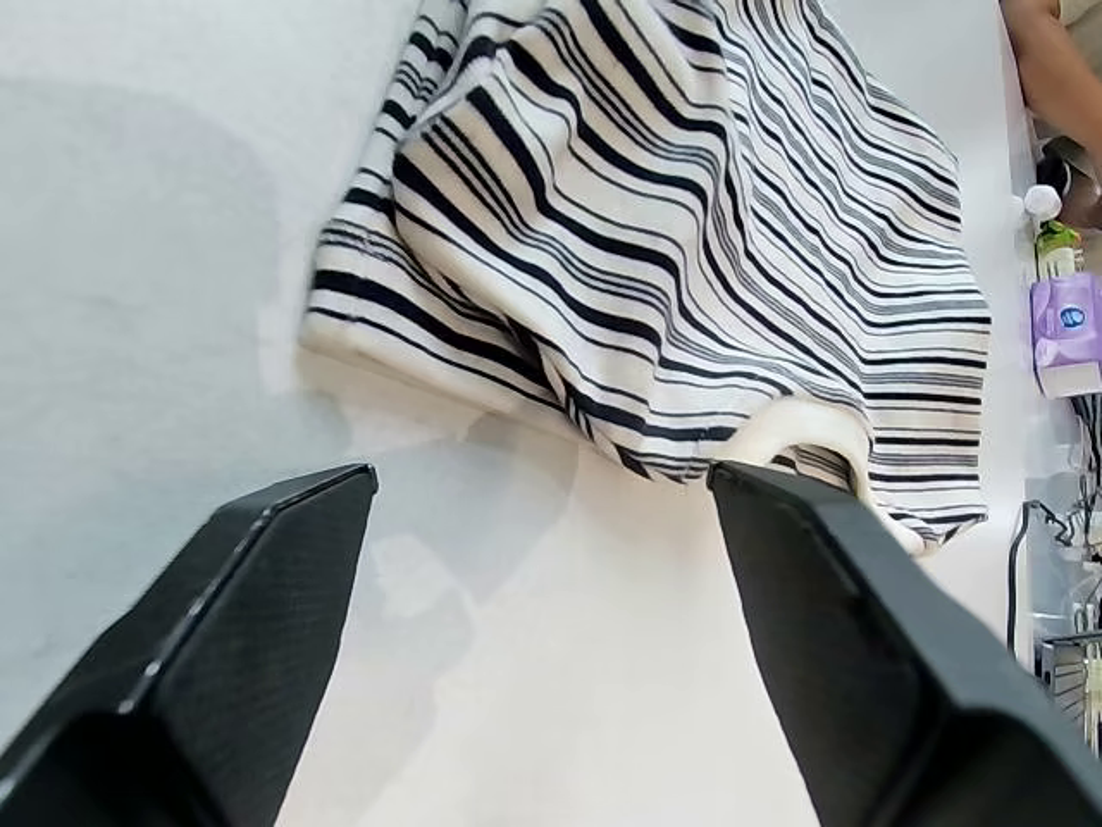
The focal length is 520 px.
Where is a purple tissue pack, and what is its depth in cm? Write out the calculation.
Position in the image: (1064, 305)
Edge pixels: (1065, 278), (1065, 395)
Size in pixels = 395 - 278 = 117 px
True size ≈ 14.2 cm
Distance = focal length × true size / size in pixels = 520 × 14.2 / 117 = 63.1 cm
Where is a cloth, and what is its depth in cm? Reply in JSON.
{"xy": [644, 219], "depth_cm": 13.3}
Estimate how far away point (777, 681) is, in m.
0.078
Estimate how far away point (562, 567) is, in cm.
13.8
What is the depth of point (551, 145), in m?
0.117
